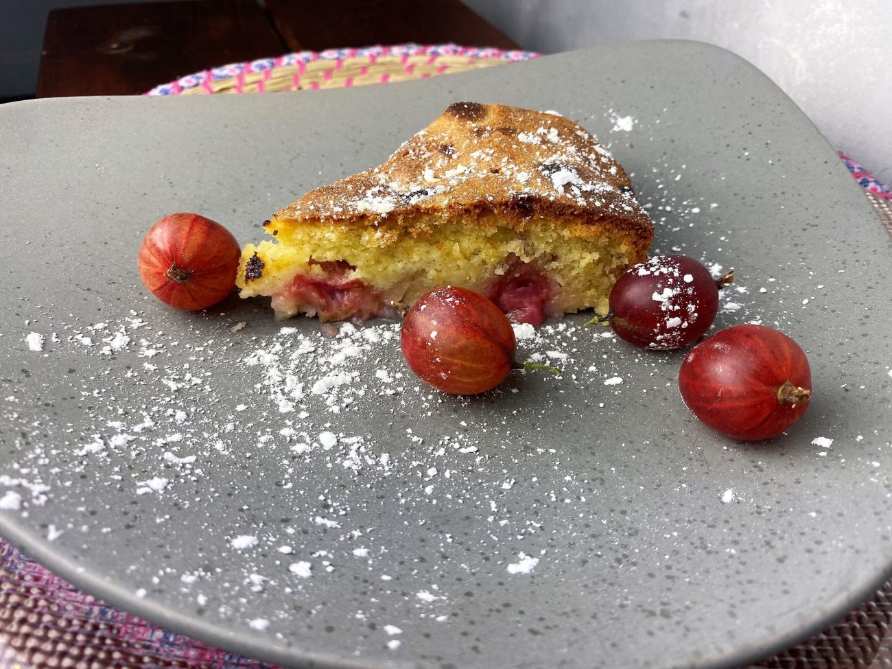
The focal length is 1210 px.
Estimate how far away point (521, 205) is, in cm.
26.4
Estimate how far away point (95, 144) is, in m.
0.304
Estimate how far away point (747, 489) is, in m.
0.225
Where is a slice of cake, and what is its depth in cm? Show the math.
Location: (460, 224)
Edges: (241, 259), (630, 195)
Size in the image = sqrt((630 - 241)^2 + (259 - 195)^2) = 394 px
Physical size: about 8.8 cm
Depth = focal length * physical size / size in the image = 1210 * 8.8 / 394 = 27.0 cm
